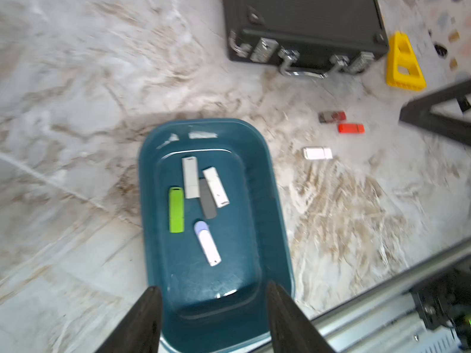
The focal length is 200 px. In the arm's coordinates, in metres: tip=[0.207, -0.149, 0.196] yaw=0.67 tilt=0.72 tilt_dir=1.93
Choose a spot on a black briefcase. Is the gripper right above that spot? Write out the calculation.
Black briefcase: pixel (316, 36)
Going straight down, the gripper lands at: (181, 250)
Error right in the image ~ 0.201 m
Error up in the image ~ 0.308 m
Image right, in the arm's axes = (cos(yaw), sin(yaw)) = (cos(0.67), sin(0.67)) = (0.784, 0.621)
Image up, in the arm's axes = (-sin(yaw), cos(yaw)) = (-0.621, 0.784)
Move = error right * image right + error up * image up = 0.201 * (0.784, 0.621) + 0.308 * (-0.621, 0.784) = (-0.034, 0.366) m
Goal = tip + move = (0.207, -0.149) + (-0.034, 0.366) = (0.173, 0.217) m
Length of the move = sqrt((-0.034)**2 + 0.366**2) = 0.368 m
Lined up (within 0.02 m)? 0.368 >= 0.02, so no
